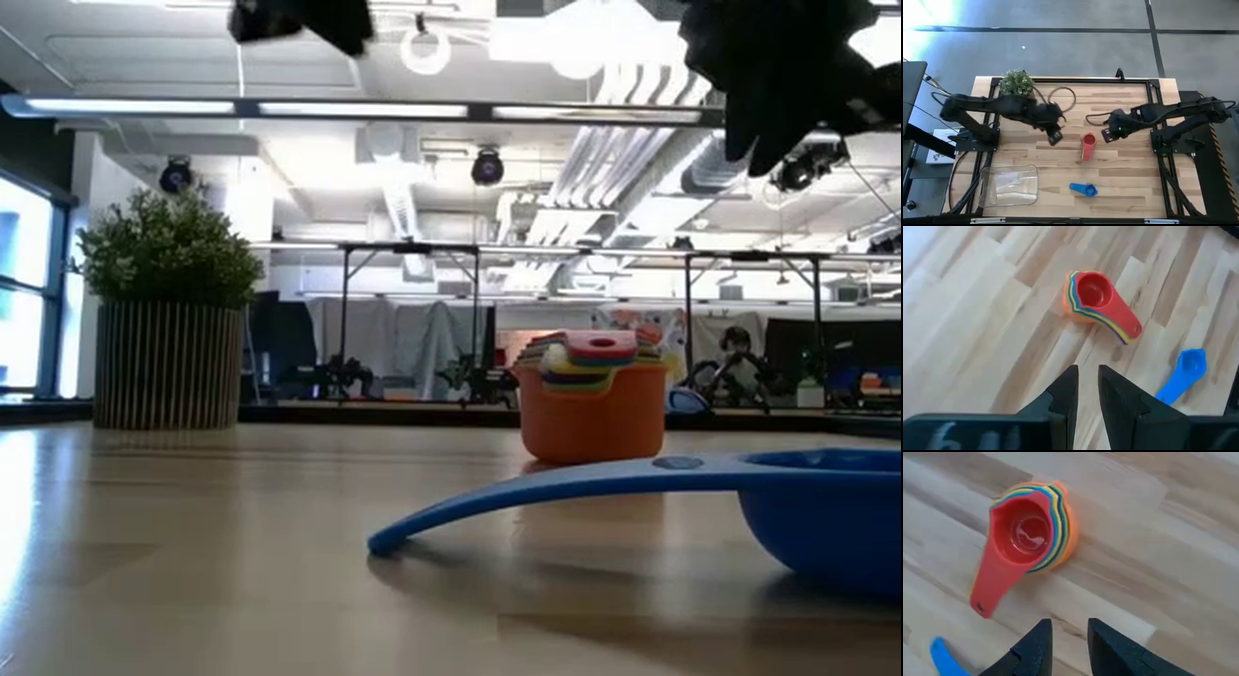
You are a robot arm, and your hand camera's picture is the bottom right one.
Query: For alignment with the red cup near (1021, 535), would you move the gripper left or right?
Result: To reach the red cup near (1021, 535), the hand has to go left.
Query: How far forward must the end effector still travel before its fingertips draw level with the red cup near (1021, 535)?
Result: Along where the gripper points, the separation between its tips and the red cup near (1021, 535) is 5.8 inches.
